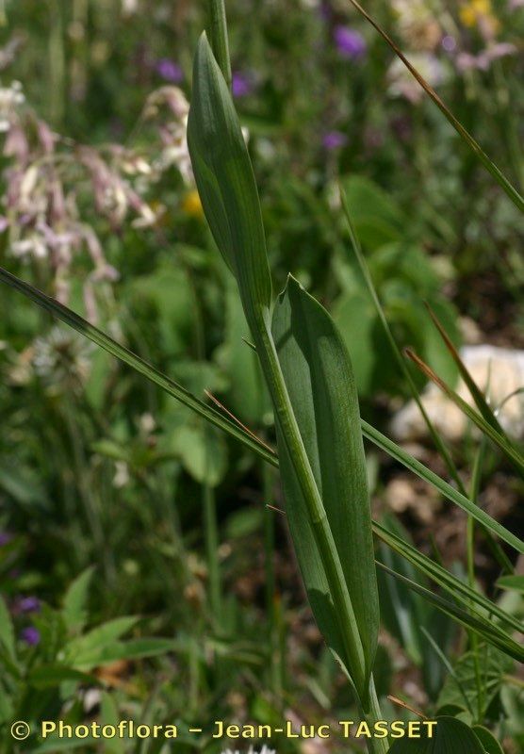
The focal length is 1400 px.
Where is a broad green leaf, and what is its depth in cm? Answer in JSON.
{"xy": [329, 464], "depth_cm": 28.8}
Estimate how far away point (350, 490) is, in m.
0.28
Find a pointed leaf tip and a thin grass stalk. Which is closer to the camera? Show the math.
Pointed leaf tip: at (227, 183), depth ≈ 26.0 cm
Thin grass stalk: at (397, 351), depth ≈ 34.3 cm
Depths: 26.0 < 34.3
Closer: pointed leaf tip
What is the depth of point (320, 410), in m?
0.29
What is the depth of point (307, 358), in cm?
28.9
